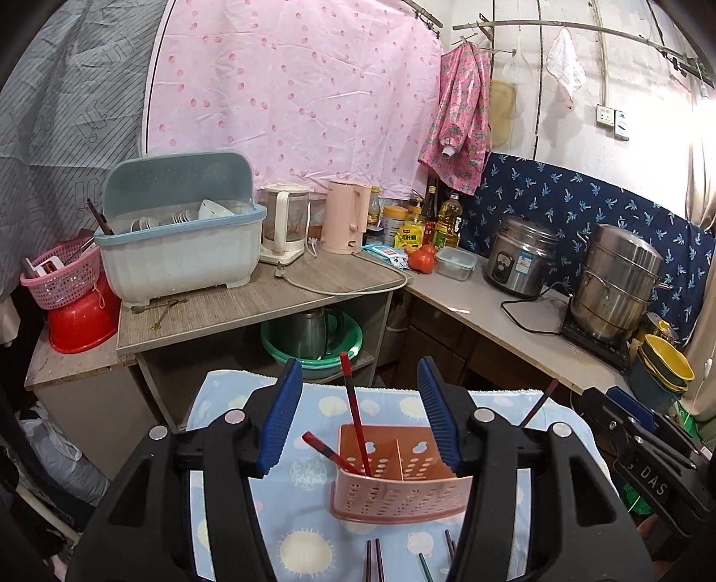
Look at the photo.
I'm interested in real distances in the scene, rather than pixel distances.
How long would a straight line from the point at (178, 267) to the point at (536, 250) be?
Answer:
approximately 40.7 inches
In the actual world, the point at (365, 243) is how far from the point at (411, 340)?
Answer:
approximately 16.2 inches
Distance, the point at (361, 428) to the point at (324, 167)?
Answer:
approximately 34.7 inches
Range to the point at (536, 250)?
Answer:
approximately 31.3 inches
